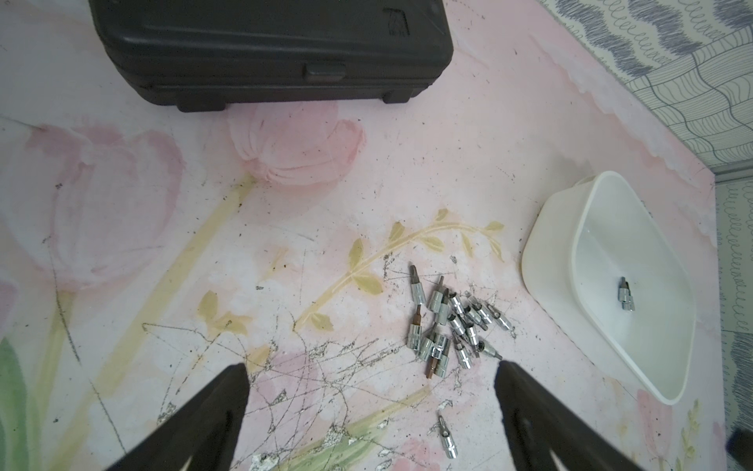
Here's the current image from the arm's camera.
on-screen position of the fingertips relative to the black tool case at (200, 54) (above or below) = below
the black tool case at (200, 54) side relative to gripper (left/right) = left
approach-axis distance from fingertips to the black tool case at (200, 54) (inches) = 4
